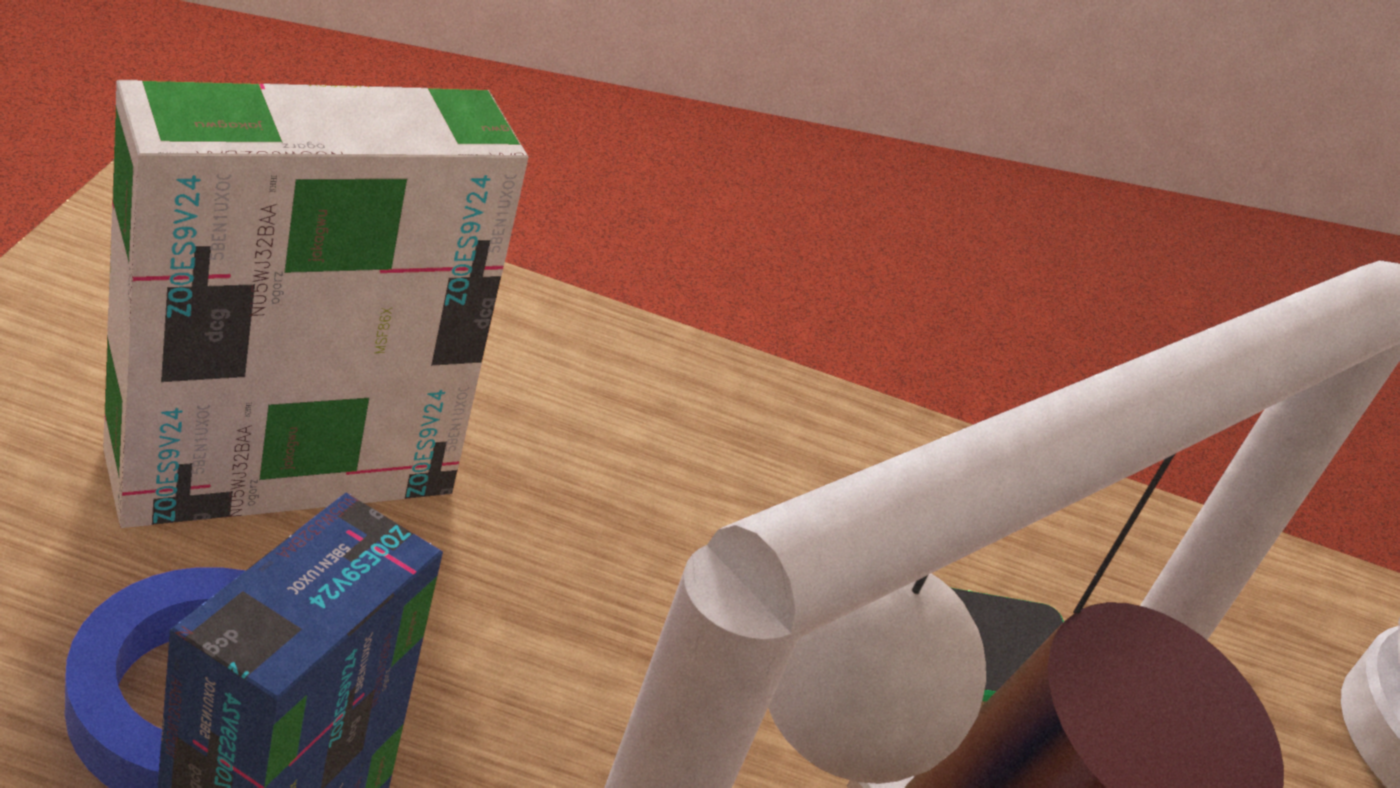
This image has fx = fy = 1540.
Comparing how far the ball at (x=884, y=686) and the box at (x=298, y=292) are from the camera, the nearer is the ball.
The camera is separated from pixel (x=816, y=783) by 28.3 inches.
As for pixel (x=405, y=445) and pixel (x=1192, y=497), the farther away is pixel (x=1192, y=497).
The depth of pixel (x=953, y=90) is 122.3 inches.
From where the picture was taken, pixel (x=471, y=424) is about 33.5 inches away.
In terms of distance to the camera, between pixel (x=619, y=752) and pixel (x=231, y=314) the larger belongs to pixel (x=231, y=314).
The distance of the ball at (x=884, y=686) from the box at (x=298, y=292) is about 15.8 inches.
